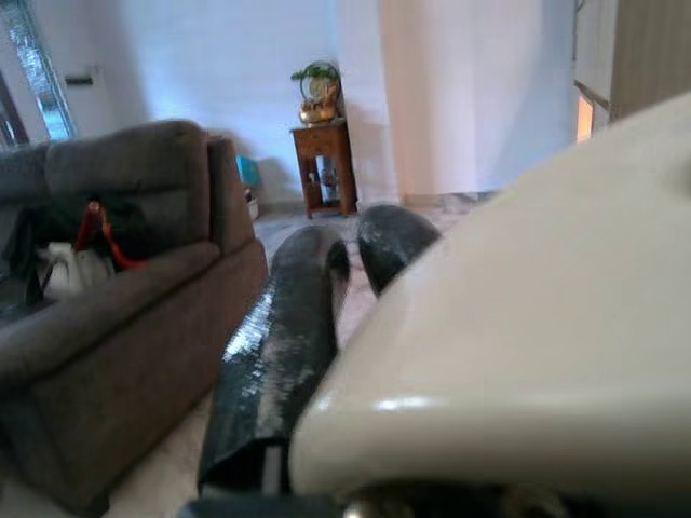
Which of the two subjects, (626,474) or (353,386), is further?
(353,386)

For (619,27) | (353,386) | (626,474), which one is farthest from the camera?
(619,27)

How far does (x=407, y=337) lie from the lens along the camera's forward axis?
0.248 ft

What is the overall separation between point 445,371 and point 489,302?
0.55 inches

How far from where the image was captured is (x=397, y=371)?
2.76 inches

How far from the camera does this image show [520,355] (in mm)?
61

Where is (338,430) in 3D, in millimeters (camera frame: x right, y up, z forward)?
(-1, -28, 70)

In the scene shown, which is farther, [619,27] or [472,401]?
[619,27]

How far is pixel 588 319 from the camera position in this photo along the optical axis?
59 mm

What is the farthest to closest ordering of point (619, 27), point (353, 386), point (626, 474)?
1. point (619, 27)
2. point (353, 386)
3. point (626, 474)

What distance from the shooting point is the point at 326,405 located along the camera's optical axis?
0.074 metres

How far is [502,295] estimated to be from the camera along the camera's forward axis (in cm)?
7.0

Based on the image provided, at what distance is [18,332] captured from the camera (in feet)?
3.130

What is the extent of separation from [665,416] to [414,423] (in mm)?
30

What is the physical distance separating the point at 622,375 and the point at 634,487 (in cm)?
1.5

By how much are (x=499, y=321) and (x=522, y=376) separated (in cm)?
1.0

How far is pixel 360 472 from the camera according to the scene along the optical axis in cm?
6.8

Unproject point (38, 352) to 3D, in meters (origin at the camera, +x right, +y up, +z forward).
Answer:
(-0.634, -0.202, 0.902)

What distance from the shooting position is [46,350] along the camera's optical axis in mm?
914

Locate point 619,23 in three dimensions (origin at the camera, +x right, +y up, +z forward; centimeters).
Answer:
(57.8, 48.9, 92.2)

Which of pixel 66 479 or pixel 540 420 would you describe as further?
pixel 66 479

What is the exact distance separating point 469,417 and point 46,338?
110.1cm
